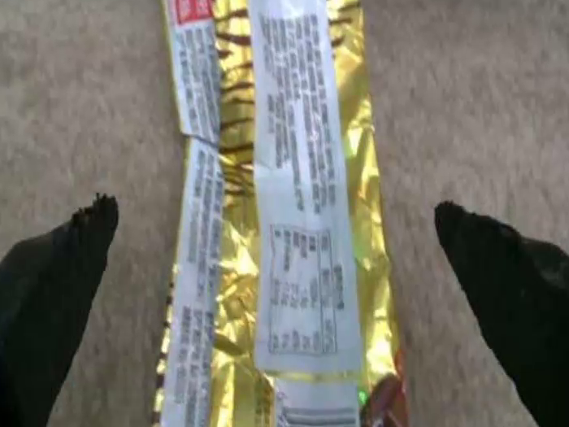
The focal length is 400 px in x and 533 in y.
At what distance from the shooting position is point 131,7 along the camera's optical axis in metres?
0.183

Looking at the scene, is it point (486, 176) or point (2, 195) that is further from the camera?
point (486, 176)

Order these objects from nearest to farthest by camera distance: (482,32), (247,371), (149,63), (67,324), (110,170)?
(67,324)
(247,371)
(110,170)
(149,63)
(482,32)

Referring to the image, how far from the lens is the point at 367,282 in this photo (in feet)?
0.446

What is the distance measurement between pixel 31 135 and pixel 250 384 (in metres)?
0.115

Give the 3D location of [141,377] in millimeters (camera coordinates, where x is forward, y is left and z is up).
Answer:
(124, 47, -40)

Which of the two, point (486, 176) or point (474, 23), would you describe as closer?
point (486, 176)

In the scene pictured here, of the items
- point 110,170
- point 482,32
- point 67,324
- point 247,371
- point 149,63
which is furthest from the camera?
point 482,32

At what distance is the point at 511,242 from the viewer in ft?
0.334

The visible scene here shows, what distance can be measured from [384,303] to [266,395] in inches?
1.74

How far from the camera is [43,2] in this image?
0.576ft

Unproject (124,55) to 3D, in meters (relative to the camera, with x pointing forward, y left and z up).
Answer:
(0.173, 0.072, 0.053)

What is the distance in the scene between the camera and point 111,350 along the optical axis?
0.411ft

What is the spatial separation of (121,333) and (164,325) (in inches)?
0.56

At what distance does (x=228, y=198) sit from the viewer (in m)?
0.140

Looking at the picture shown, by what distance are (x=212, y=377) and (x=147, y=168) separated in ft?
0.229

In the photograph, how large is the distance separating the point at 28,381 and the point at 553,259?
4.47 inches

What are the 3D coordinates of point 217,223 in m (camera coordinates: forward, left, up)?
(0.136, 0.023, -0.003)

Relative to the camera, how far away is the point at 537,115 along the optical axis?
19.6cm

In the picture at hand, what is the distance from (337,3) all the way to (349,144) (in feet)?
0.157

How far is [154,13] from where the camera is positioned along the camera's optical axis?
0.184 m

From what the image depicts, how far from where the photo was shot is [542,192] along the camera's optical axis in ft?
0.584
